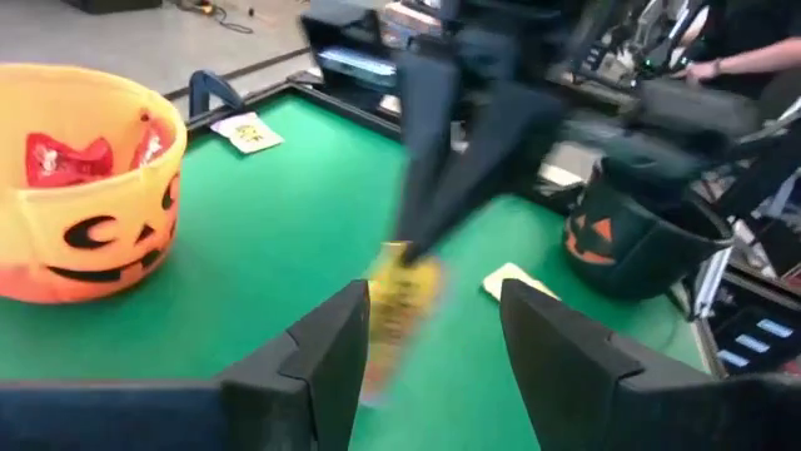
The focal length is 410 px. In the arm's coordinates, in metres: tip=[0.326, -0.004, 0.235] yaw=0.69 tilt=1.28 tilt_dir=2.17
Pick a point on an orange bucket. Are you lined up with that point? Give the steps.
Orange bucket: pixel (75, 188)
Going straight down, the gripper lands: below the image
Offset right in the image ≈ -0.188 m
Offset up in the image ≈ 0.132 m
Image right, in the arm's axes = (cos(yaw), sin(yaw)) = (cos(0.69), sin(0.69)) = (0.771, 0.637)
Image up, in the arm's axes = (-sin(yaw), cos(yaw)) = (-0.637, 0.771)
Move = offset right × image right + offset up × image up = -0.188 × (0.771, 0.637) + 0.132 × (-0.637, 0.771) = (-0.229, -0.018) m
Goal = tip + move = (0.326, -0.004) + (-0.229, -0.018) = (0.097, -0.022) m
Length of the move = √((-0.229)² + (-0.018)²) = 0.230 m
Lined up (within 0.02 m)? 0.230 ≥ 0.02, so no
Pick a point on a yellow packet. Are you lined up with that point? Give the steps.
Yellow packet: pixel (401, 301)
Going straight down, the gripper lands: below the image
Offset right in the image ≈ -0.001 m
Offset up in the image ≈ 0.032 m
Image right, in the arm's axes = (cos(yaw), sin(yaw)) = (cos(0.69), sin(0.69)) = (0.771, 0.637)
Image up, in the arm's axes = (-sin(yaw), cos(yaw)) = (-0.637, 0.771)
Move = offset right × image right + offset up × image up = -0.001 × (0.771, 0.637) + 0.032 × (-0.637, 0.771) = (-0.021, 0.024) m
Goal = tip + move = (0.326, -0.004) + (-0.021, 0.024) = (0.305, 0.020) m
Length of the move = √((-0.021)² + 0.024²) = 0.032 m
Lined up (within 0.02 m)? 0.032 ≥ 0.02, so no
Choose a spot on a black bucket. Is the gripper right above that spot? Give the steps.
Black bucket: pixel (632, 238)
Going straight down, the gripper lands: below the image
Offset right in the image ≈ 0.302 m
Offset up in the image ≈ 0.287 m
Image right, in the arm's axes = (cos(yaw), sin(yaw)) = (cos(0.69), sin(0.69)) = (0.771, 0.637)
Image up, in the arm's axes = (-sin(yaw), cos(yaw)) = (-0.637, 0.771)
Move = offset right × image right + offset up × image up = 0.302 × (0.771, 0.637) + 0.287 × (-0.637, 0.771) = (0.050, 0.414) m
Goal = tip + move = (0.326, -0.004) + (0.050, 0.414) = (0.376, 0.410) m
Length of the move = √(0.050² + 0.414²) = 0.417 m
Lined up (within 0.02 m)? 0.417 ≥ 0.02, so no
